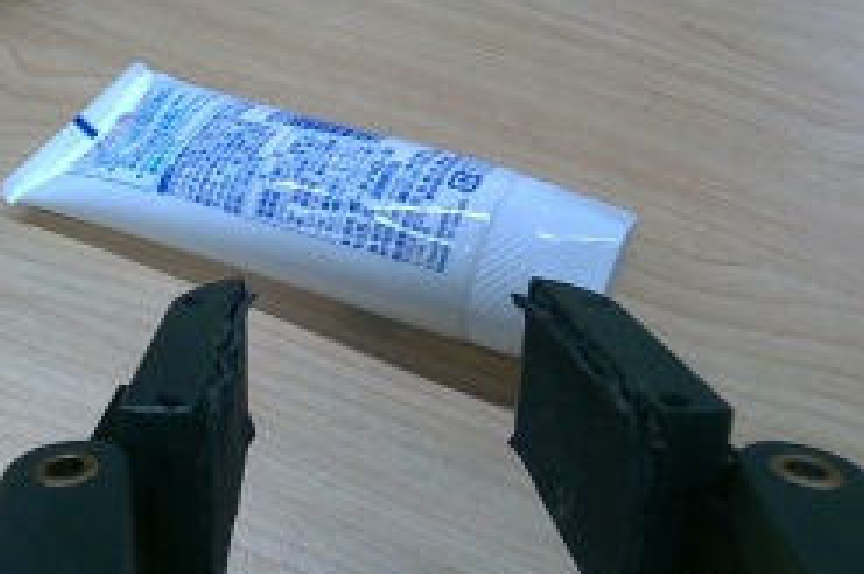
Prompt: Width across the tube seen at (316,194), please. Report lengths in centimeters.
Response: 3.9 centimeters

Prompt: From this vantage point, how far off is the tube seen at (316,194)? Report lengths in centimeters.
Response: 16.8 centimeters

